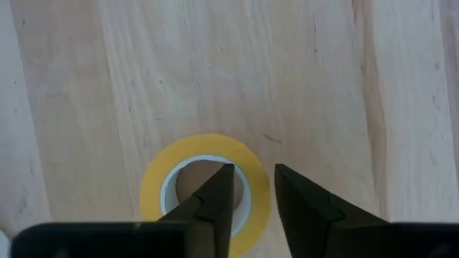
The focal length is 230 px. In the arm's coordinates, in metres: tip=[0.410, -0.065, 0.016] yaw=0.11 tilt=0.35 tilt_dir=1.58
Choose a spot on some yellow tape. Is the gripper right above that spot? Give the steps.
Yellow tape: pixel (214, 144)
Going straight down, the gripper lands at: (252, 171)
Error right in the image ≈ -0.018 m
Error up in the image ≈ 0.013 m
Image right, in the arm's axes = (cos(yaw), sin(yaw)) = (cos(0.11), sin(0.11)) = (0.994, 0.110)
Image up, in the arm's axes = (-sin(yaw), cos(yaw)) = (-0.110, 0.994)
Move = error right · image right + error up · image up = -0.018 · (0.994, 0.110) + 0.013 · (-0.110, 0.994) = (-0.019, 0.011) m
New position = tip + move = (0.410, -0.065) + (-0.019, 0.011) = (0.391, -0.054) m
Distance to move = √((-0.019)² + 0.011²) = 0.022 m
Lined up (within 0.02 m)? 0.022 ≥ 0.02, so no
